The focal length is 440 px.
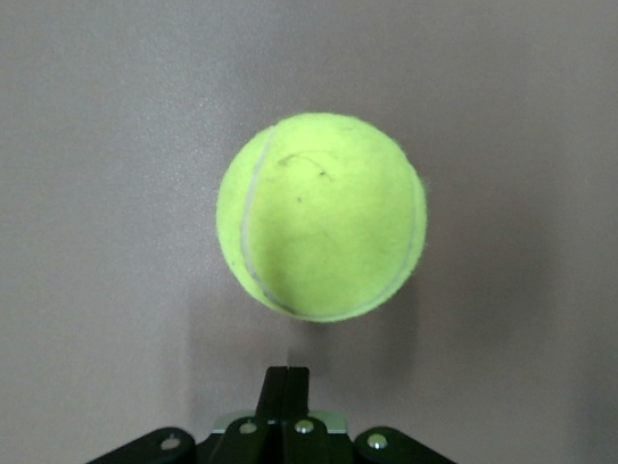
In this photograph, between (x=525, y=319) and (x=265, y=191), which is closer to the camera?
(x=265, y=191)

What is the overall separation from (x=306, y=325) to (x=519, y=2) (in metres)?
0.146

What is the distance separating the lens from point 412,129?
6.51 inches

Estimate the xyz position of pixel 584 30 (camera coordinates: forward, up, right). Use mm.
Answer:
(163, 76, 104)

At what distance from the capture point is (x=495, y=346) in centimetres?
17.4

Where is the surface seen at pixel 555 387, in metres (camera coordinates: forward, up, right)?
(0.176, -0.062, 0.099)

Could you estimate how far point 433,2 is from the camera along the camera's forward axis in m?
0.161

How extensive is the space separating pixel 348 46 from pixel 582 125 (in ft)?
0.309

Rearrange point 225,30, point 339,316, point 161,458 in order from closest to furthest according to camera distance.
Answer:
1. point 161,458
2. point 339,316
3. point 225,30

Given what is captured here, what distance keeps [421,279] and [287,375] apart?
63 millimetres

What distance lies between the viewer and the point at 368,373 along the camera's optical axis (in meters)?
0.174

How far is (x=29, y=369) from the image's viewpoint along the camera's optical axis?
0.172 m

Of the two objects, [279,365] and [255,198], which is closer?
[255,198]

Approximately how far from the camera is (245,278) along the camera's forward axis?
0.410ft

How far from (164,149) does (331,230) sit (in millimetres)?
81

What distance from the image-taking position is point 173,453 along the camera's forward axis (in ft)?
0.351

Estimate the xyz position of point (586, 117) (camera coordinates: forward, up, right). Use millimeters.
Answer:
(166, 44, 106)

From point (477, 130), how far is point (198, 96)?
0.106m

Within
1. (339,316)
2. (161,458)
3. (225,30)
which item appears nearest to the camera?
(161,458)

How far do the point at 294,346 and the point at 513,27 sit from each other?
0.147 m

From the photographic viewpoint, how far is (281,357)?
173 millimetres

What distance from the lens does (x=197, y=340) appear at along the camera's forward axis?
0.172 meters

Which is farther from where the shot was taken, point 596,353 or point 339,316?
point 596,353
